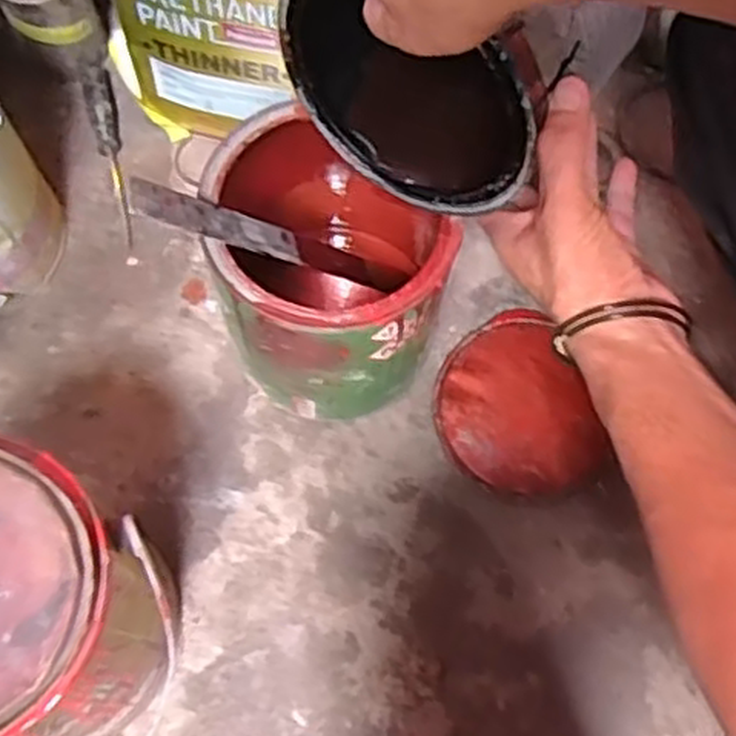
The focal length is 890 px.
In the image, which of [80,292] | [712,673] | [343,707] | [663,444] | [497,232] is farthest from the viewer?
[80,292]

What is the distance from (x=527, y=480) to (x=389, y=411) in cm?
12.0

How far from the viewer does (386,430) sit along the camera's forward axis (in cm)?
70.0

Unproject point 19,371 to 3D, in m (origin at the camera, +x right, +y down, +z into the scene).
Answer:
(-0.268, 0.002, 0.703)

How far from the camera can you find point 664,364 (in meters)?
0.395

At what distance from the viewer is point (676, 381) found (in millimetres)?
387

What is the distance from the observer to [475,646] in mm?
645

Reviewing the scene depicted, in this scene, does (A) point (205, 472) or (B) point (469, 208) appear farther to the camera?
(A) point (205, 472)

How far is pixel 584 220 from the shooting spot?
1.400 feet

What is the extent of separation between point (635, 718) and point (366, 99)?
1.508 ft

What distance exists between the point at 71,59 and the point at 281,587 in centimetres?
48.3

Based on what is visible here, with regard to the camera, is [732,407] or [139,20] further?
[139,20]

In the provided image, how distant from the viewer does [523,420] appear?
2.242ft

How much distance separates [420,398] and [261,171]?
0.697 feet

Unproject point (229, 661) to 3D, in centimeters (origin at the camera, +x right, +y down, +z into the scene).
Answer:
(-9.7, 20.7, 64.1)

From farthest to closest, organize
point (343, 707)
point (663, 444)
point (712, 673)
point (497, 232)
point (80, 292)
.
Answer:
point (80, 292), point (343, 707), point (497, 232), point (663, 444), point (712, 673)

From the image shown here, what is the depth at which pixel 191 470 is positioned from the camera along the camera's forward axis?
68.8 centimetres

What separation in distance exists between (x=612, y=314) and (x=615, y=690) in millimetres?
335

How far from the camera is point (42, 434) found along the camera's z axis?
697 millimetres

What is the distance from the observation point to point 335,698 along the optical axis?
0.633m

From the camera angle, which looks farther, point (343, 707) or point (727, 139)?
point (343, 707)

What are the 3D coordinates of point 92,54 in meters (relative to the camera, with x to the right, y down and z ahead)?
(-0.240, -0.274, 0.789)

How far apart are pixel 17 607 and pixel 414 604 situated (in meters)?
0.296
